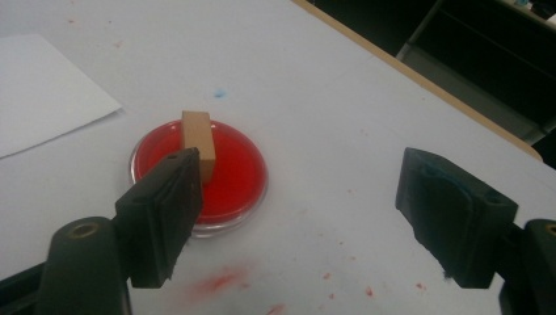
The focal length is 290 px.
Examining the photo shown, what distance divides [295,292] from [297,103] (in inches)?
6.64

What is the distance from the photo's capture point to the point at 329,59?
13.75 inches

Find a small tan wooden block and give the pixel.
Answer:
[198,142]

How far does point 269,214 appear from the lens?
0.18 m

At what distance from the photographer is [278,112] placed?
0.25 meters

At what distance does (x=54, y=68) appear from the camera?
196mm

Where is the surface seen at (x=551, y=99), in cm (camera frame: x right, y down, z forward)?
(120.2, -25.9, 124.0)

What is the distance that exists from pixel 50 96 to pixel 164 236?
0.559 ft

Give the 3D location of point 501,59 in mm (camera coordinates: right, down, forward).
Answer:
(1013, -444, 1272)

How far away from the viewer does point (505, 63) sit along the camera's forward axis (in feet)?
4.17

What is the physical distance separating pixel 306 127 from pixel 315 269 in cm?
12.3

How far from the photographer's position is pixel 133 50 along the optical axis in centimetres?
23.8

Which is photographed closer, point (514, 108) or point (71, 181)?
point (71, 181)

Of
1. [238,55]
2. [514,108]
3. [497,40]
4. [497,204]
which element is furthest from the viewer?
[514,108]

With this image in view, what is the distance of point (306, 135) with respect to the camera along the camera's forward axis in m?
0.24

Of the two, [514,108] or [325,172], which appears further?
[514,108]

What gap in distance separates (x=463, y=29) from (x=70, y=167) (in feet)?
5.32

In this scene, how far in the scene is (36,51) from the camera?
0.20 metres
